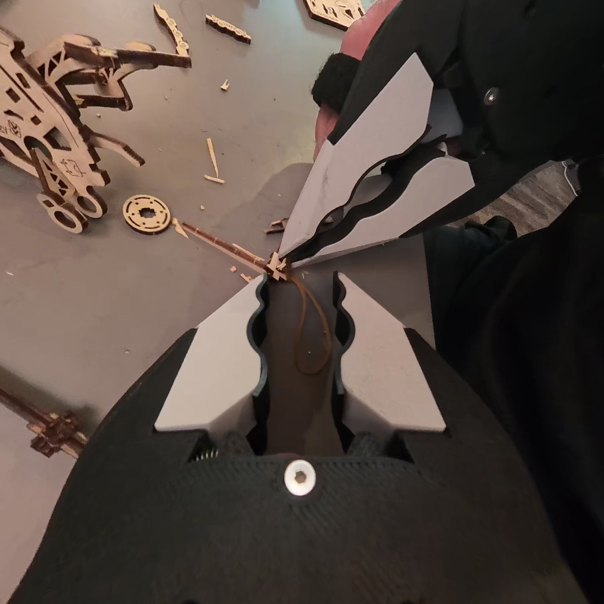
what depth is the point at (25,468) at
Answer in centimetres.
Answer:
9.3 cm
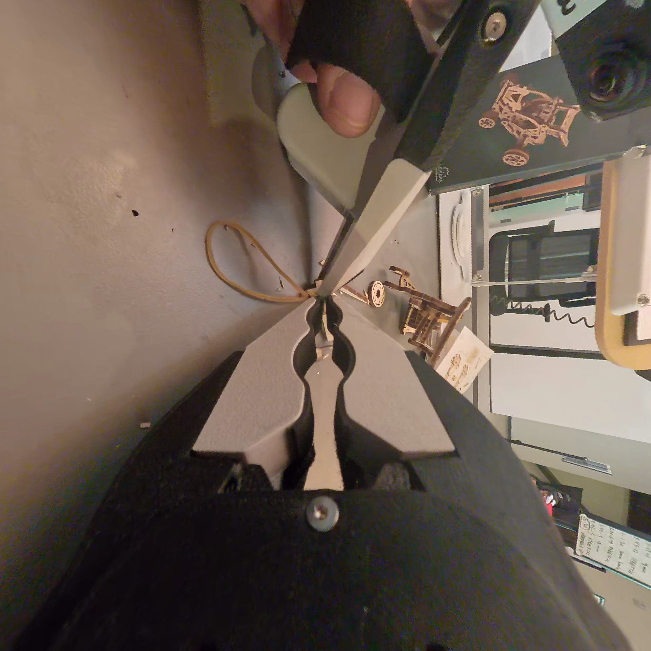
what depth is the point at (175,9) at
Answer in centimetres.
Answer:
10.1 cm
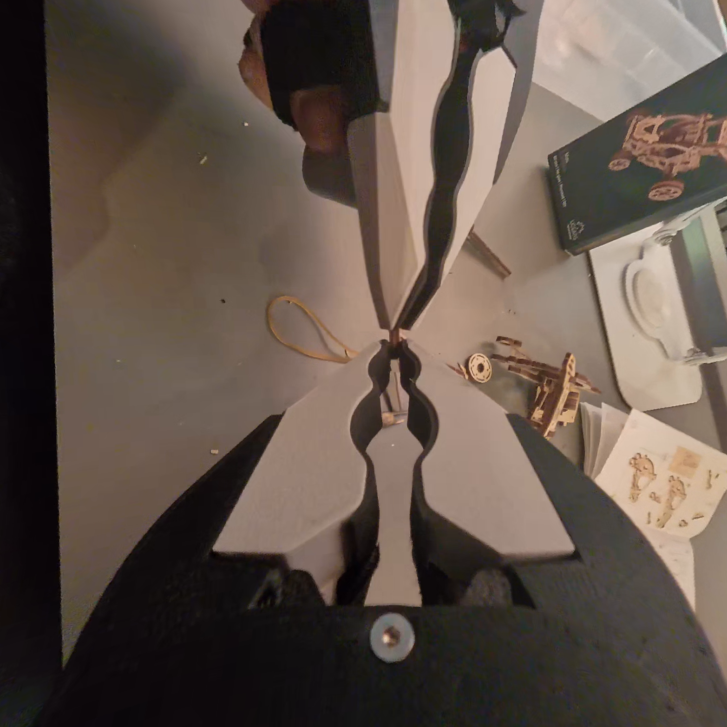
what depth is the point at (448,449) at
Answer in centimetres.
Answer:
8.2 cm
